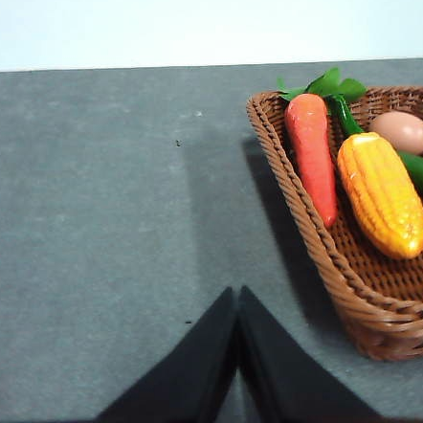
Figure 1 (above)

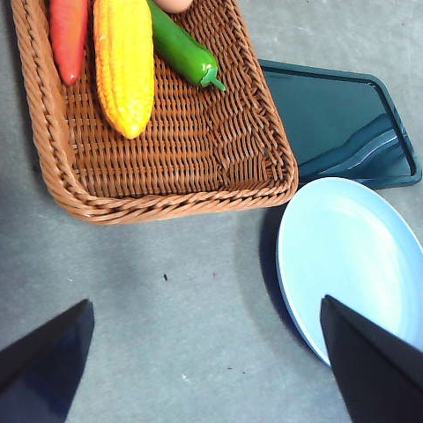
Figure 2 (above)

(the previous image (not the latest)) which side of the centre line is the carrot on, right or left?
right
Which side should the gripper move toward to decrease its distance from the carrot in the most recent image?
left
